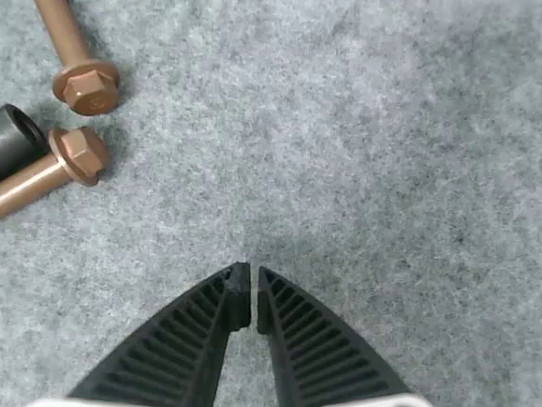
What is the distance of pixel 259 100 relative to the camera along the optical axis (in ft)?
0.48

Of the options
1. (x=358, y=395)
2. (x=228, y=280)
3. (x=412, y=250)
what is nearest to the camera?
(x=358, y=395)

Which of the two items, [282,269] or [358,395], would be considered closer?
[358,395]

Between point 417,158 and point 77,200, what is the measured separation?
117mm

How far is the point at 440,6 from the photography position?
150mm

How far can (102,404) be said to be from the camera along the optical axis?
2.94 inches

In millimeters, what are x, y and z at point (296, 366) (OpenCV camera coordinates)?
(5, 35, 91)

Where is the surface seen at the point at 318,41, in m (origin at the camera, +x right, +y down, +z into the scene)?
(0.017, -0.057, 0.149)

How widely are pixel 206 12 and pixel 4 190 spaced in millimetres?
89

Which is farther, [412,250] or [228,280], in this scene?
[412,250]

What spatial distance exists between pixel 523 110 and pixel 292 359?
0.12 metres

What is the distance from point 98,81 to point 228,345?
0.09 meters

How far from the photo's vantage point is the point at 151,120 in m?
0.15

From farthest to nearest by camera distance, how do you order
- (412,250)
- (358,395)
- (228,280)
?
(412,250), (228,280), (358,395)

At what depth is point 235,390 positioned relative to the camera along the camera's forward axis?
13.6cm

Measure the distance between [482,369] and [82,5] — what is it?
18.4 centimetres

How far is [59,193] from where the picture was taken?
0.475 ft

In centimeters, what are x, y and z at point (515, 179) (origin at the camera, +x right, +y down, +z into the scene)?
(8.3, -0.8, 14.3)

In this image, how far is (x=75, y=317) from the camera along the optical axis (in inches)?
5.51

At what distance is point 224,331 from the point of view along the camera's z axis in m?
0.11

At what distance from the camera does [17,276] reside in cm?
14.2

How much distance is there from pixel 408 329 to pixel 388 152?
0.06 meters

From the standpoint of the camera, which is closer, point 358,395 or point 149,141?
point 358,395
